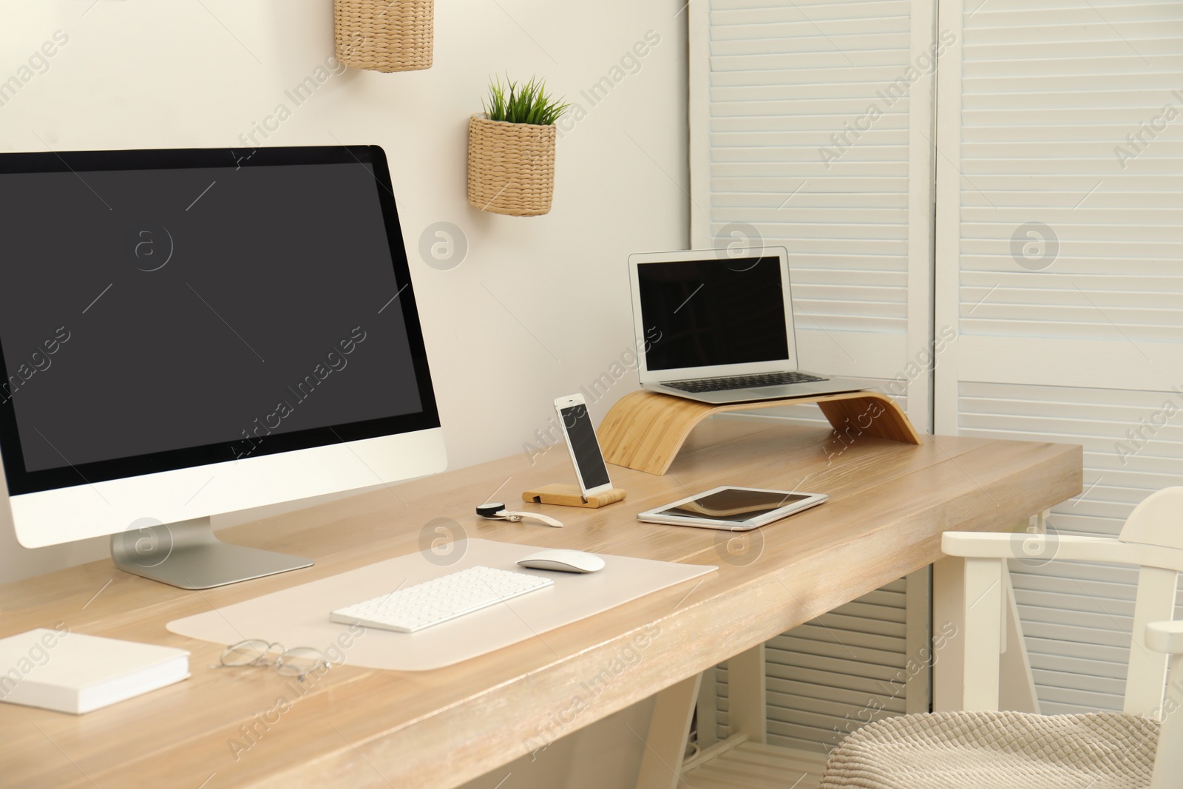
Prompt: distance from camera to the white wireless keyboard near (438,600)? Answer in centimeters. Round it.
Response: Approximately 200 centimeters.

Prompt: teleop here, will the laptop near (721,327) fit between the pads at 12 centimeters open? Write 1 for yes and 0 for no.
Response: 0

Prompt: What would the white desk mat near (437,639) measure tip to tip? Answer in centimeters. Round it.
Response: Approximately 61 centimeters.

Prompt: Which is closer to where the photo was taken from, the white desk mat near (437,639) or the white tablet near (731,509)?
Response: The white desk mat.

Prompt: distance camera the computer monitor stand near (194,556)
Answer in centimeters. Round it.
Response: Approximately 219 centimeters.

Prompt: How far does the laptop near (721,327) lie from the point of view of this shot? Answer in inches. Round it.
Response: Approximately 120 inches.

